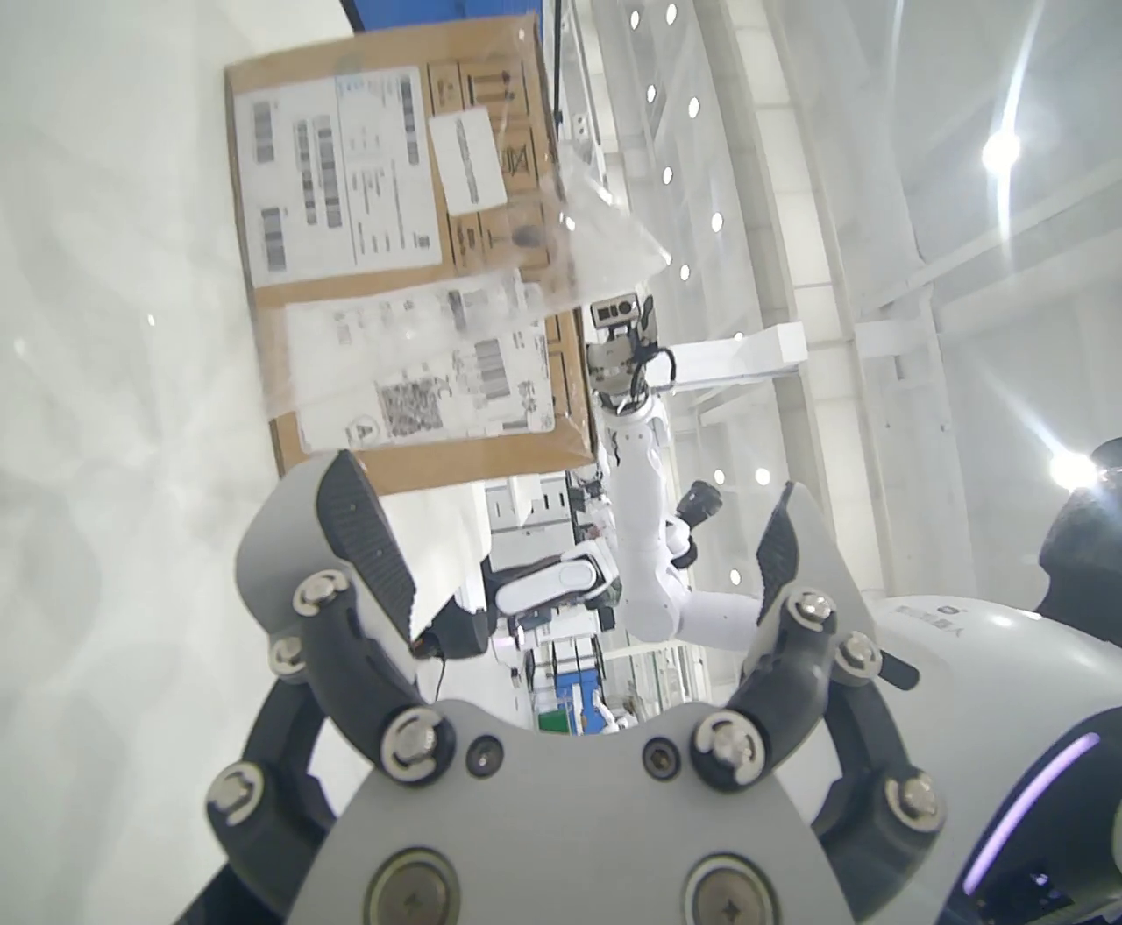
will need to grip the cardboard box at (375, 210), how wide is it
I'd put it at 15.9 cm.
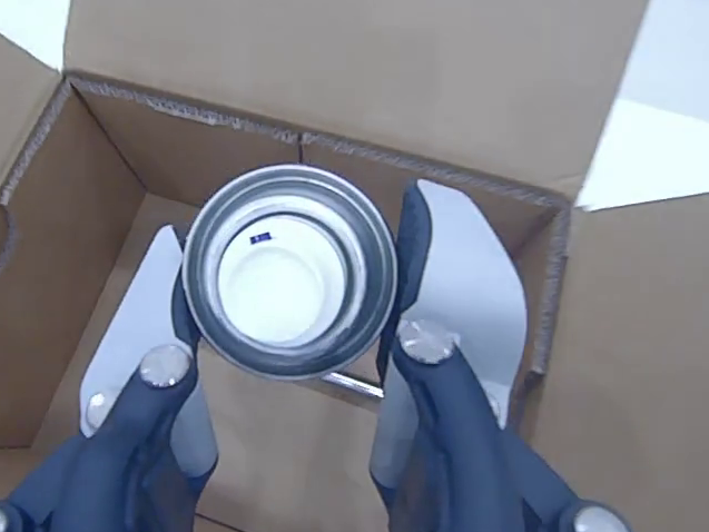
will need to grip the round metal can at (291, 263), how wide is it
I'd put it at 4.1 cm.
